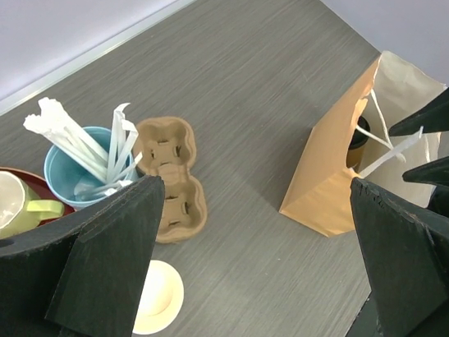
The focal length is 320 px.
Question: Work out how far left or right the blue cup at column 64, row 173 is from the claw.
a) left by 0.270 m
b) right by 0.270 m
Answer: a) left by 0.270 m

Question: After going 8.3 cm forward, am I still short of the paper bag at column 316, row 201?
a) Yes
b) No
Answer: a) Yes

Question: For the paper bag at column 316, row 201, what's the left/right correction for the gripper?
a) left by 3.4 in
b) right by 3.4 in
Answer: b) right by 3.4 in

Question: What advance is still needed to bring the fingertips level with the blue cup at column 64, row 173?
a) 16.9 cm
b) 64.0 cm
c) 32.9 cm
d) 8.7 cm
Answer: a) 16.9 cm

